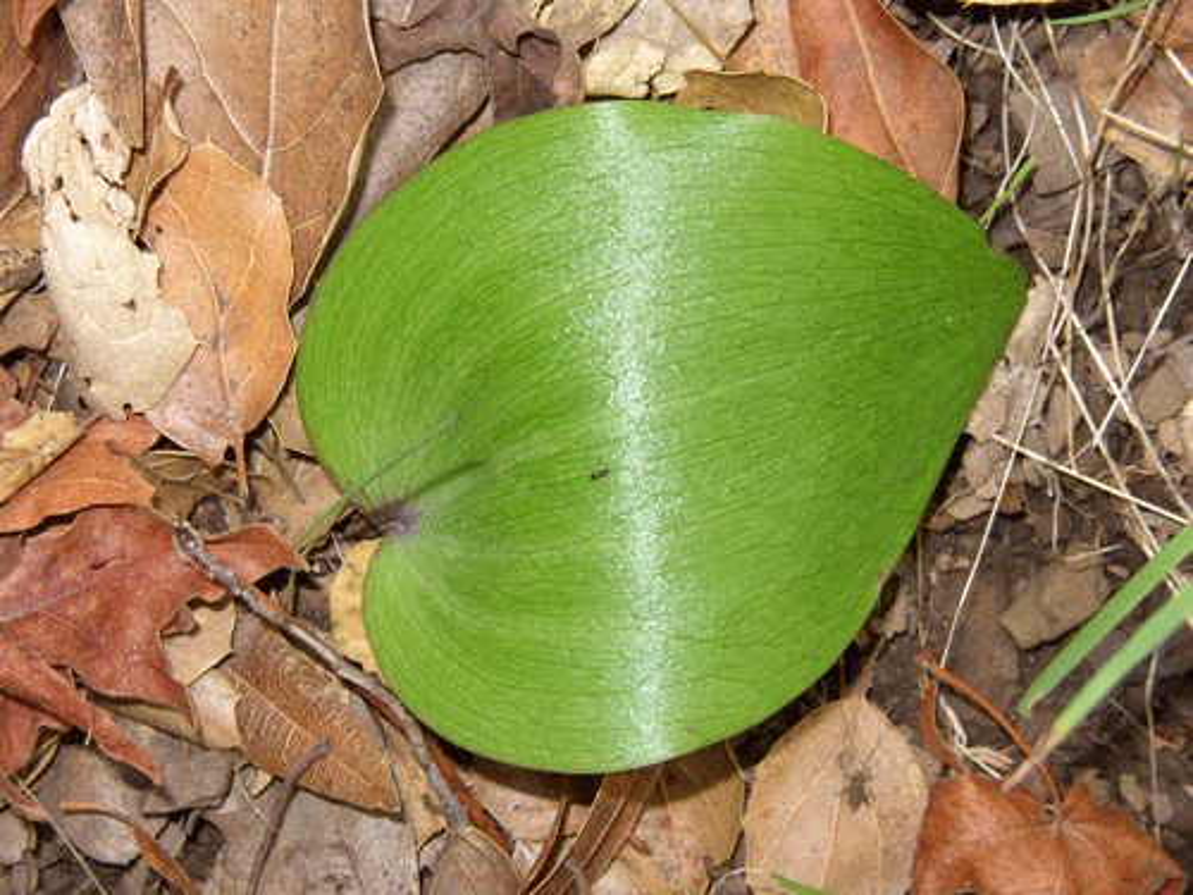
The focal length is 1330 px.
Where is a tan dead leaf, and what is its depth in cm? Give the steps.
Position in the image: (101, 261)
Endpoints: (60, 99), (139, 409)
Span in the image = √((139 − 60)² + (409 − 99)²) = 320 px
Physical span ≈ 5.1 cm
Depth = focal length × physical span ÷ span in the image = 1330 × 5.1 ÷ 320 = 21.2 cm
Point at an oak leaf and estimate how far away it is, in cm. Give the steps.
Position in the image: (223, 299)
Endpoints: (218, 149), (223, 457)
Span in the image = √((223 − 218)² + (457 − 149)²) = 308 px
Physical span ≈ 5.0 cm
Depth = focal length × physical span ÷ span in the image = 1330 × 5.0 ÷ 308 = 21.6 cm
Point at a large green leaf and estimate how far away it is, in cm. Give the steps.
Position in the image: (643, 418)
Endpoints: (385, 669), (900, 175)
Span in the image = √((900 − 385)² + (669 − 175)²) = 714 px
Physical span ≈ 10.0 cm
Depth = focal length × physical span ÷ span in the image = 1330 × 10.0 ÷ 714 = 18.6 cm
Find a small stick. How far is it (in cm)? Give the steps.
Position in the image: (330, 662)
Endpoints: (177, 526), (468, 822)
Span in the image = √((468 − 177)² + (822 − 526)²) = 415 px
Physical span ≈ 6.8 cm
Depth = focal length × physical span ÷ span in the image = 1330 × 6.8 ÷ 415 = 21.8 cm
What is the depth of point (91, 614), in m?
0.218
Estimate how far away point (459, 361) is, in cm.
19.3
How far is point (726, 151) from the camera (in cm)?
18.6
